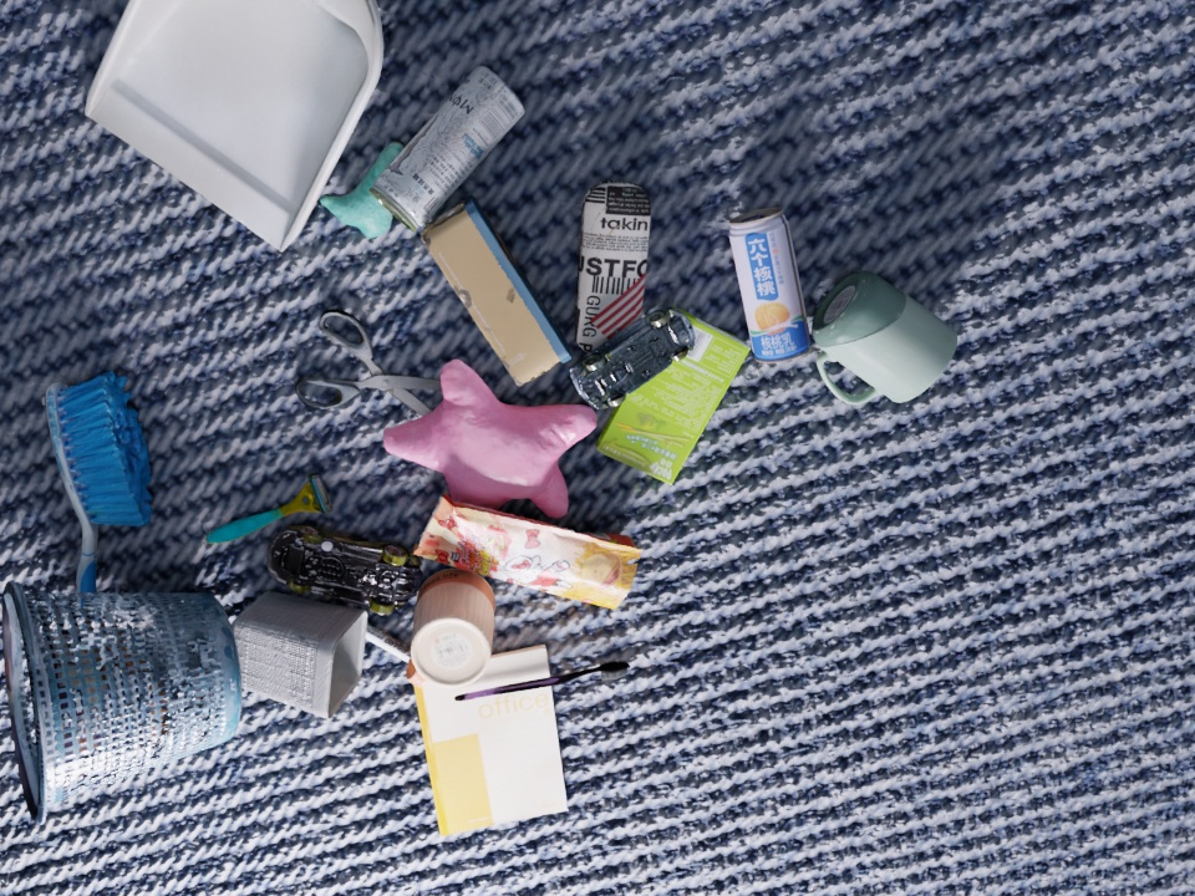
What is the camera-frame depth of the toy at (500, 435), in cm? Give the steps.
Edge pixels: (383, 433), (569, 500)
Actual size parallel to the image plane ≈ 19.1 cm
Apparent size = √((569 - 383)² + (500 - 433)²) = 198 px
Focal length ≈ 1140 px
Depth = focal length × actual size / apparent size = 1140 × 19.1 / 198 = 110.0 cm
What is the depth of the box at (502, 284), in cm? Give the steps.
Edge pixels: (442, 215), (543, 374)
Actual size parallel to the image plane ≈ 17.2 cm
Apparent size = √((543 - 442)² + (374 - 215)²) = 188 px
Depth = focal length × actual size / apparent size = 1140 × 17.2 / 188 = 104.3 cm
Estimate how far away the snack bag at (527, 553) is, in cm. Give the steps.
Edge pixels: (427, 526), (635, 577)
Actual size parallel to the image plane ≈ 21.0 cm
Apparent size = √((635 - 427)² + (577 - 526)²) = 214 px
Depth = focal length × actual size / apparent size = 1140 × 21.0 / 214 = 111.9 cm
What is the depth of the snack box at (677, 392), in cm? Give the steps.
Edge pixels: (715, 327), (633, 468)
Actual size parallel to the image plane ≈ 15.7 cm
Apparent size = √((715 - 633)² + (468 - 327)²) = 163 px
Depth = focal length × actual size / apparent size = 1140 × 15.7 / 163 = 109.8 cm
